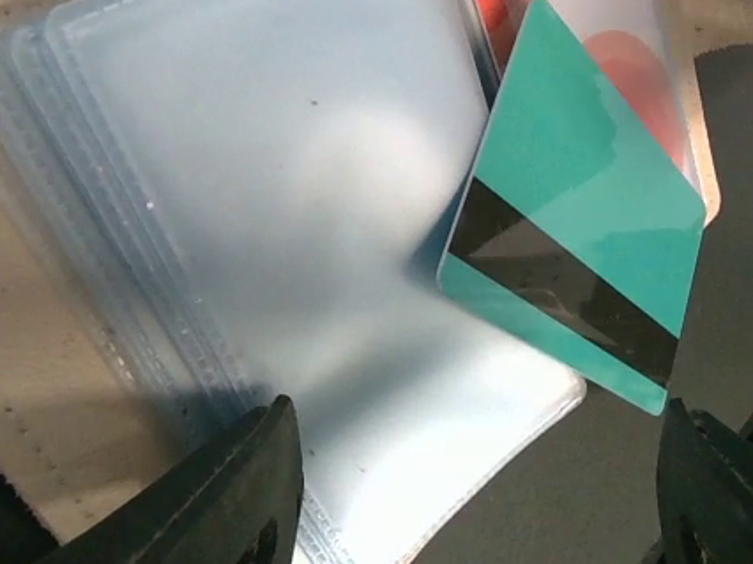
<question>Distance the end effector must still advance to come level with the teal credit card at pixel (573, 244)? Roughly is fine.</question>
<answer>4 cm more.</answer>
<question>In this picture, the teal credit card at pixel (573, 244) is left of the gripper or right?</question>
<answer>My answer: right.</answer>
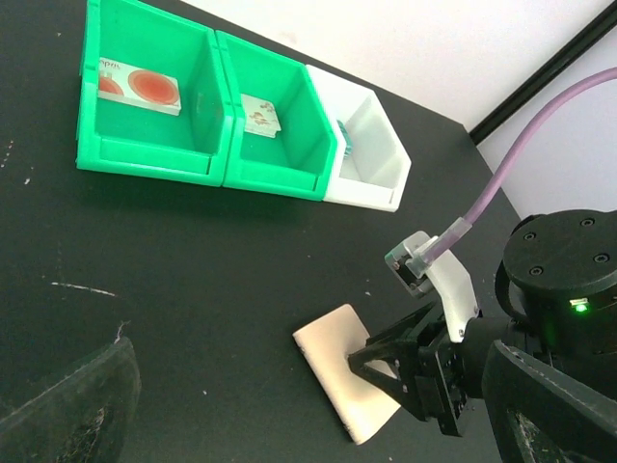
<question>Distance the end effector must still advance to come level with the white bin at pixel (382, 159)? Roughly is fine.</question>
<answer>43 cm more.</answer>
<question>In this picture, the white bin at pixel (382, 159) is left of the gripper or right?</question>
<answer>My answer: right.</answer>
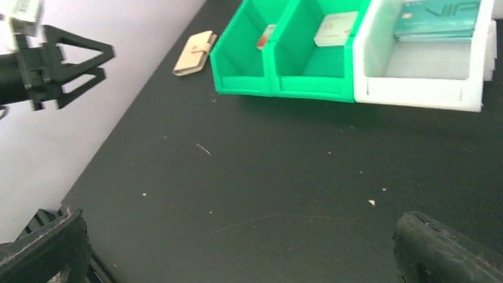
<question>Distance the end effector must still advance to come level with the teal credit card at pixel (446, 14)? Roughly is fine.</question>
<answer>34 cm more.</answer>
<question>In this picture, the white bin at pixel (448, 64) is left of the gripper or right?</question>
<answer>My answer: right.</answer>
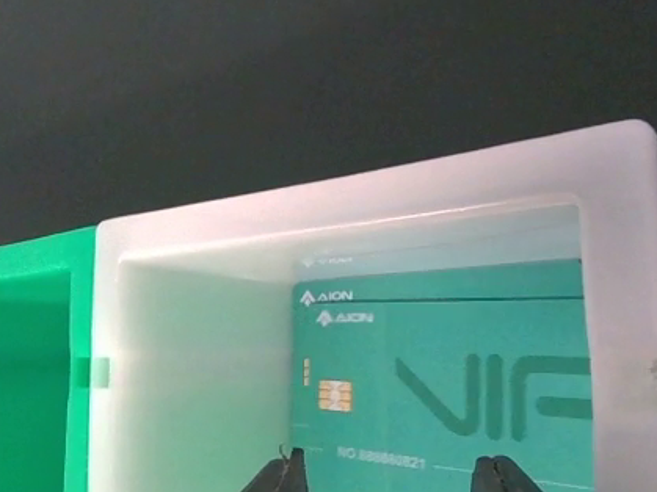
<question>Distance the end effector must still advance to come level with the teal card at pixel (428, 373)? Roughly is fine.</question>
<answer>6 cm more.</answer>
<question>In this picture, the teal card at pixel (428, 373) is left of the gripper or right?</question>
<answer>My answer: right.</answer>
